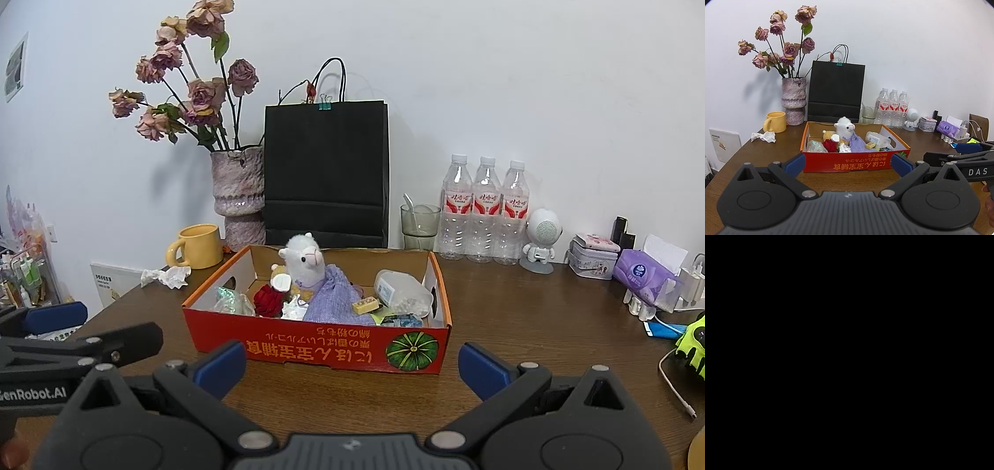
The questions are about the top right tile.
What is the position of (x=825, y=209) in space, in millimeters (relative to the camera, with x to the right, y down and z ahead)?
(-10, 37, 48)

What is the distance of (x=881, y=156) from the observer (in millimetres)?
371

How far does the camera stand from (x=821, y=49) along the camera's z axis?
0.64 meters

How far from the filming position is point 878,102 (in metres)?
0.74

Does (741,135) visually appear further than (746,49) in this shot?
Yes

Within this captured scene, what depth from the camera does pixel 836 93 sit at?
62.7 centimetres

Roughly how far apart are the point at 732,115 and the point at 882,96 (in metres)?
1.02

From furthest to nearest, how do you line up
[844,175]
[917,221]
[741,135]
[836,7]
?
[741,135] > [836,7] > [844,175] > [917,221]

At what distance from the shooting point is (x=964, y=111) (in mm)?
851

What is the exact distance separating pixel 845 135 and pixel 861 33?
56.9 centimetres

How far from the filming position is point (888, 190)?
61 mm

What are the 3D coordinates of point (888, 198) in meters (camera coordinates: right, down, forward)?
(0.019, 0.037, 0.055)

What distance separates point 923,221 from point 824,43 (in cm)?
77.0

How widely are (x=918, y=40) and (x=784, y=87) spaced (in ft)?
2.71

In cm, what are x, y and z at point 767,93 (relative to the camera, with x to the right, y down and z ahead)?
(-48.8, -17.0, 69.2)

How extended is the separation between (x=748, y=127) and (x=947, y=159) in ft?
3.33

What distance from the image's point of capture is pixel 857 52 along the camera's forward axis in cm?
66.8

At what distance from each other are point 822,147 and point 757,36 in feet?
1.82

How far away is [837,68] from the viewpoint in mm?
596

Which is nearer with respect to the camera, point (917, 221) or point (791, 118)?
point (917, 221)

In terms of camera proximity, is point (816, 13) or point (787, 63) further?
point (816, 13)

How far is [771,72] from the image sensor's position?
657 mm

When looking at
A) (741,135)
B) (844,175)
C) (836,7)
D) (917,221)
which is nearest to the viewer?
(917,221)
